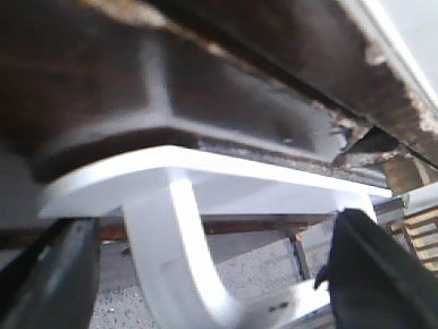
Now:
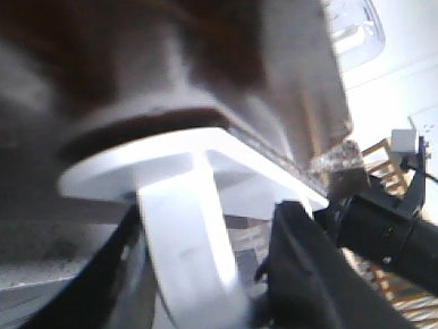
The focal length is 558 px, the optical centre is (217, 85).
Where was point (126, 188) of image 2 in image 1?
moved
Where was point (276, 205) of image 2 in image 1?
moved
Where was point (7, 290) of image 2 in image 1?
out of view
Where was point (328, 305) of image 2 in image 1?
on the gripper
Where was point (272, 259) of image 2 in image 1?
on the gripper
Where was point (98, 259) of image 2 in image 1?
on the gripper
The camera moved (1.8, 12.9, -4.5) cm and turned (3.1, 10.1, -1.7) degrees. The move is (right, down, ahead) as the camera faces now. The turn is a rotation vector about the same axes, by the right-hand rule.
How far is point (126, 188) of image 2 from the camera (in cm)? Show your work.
Match in image 1: it moved, so can't triangulate
Depth ≈ 9.8 cm
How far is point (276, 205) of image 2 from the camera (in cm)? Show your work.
Match in image 1: it moved, so can't triangulate
Depth ≈ 11.1 cm
